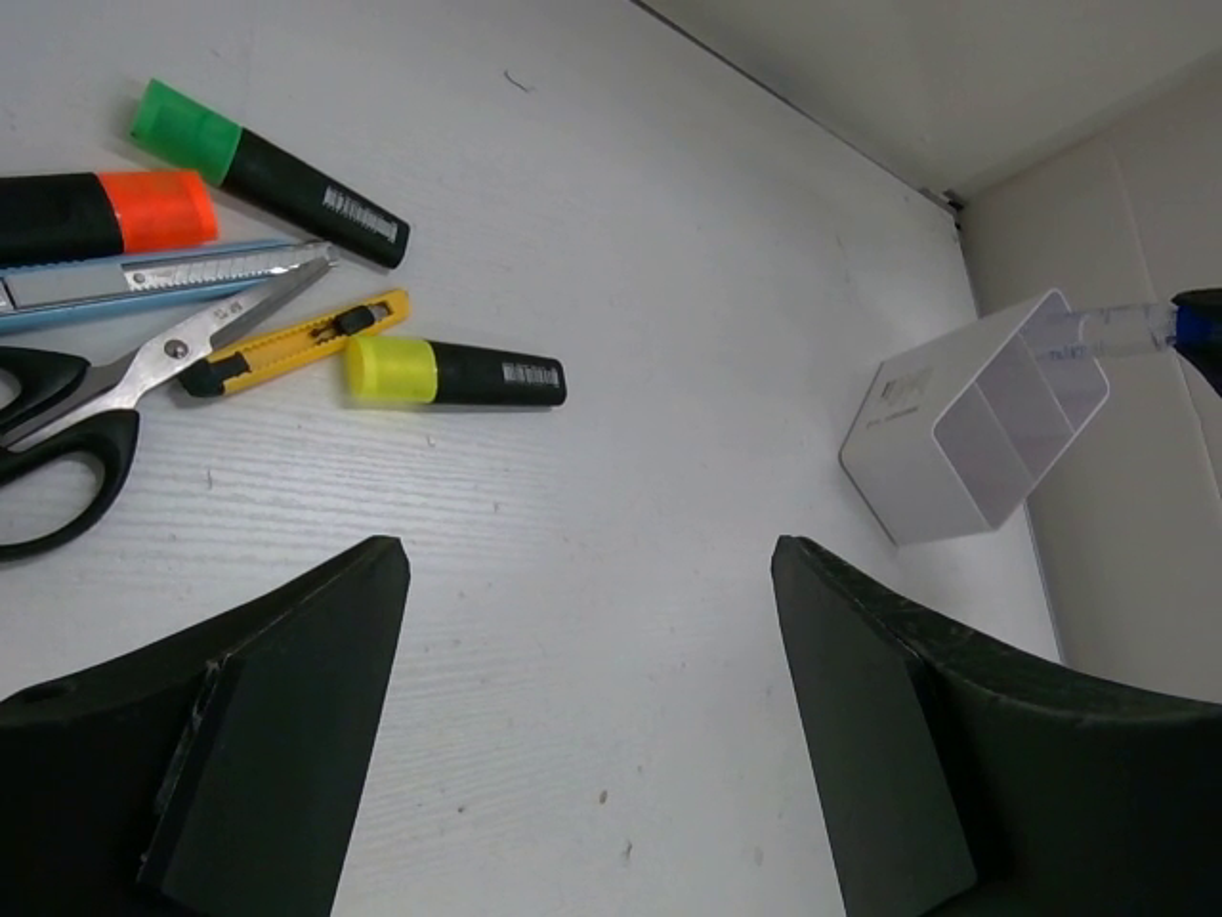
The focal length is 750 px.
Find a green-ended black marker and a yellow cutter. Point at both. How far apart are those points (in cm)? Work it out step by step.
Green-ended black marker: pixel (176, 128), depth ≈ 26.4 cm
Yellow cutter: pixel (260, 358), depth ≈ 27.3 cm
Gap in the image plane ≈ 8.5 cm
Depth gap = 27.3 − 26.4 = 0.9 cm
Straight-line distance = √(gap in the image plane² + depth gap²) = √(8.5² + 0.9²) = 8.5 cm
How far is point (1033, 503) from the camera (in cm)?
79.6
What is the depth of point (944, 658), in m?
0.082
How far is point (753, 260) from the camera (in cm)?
52.3
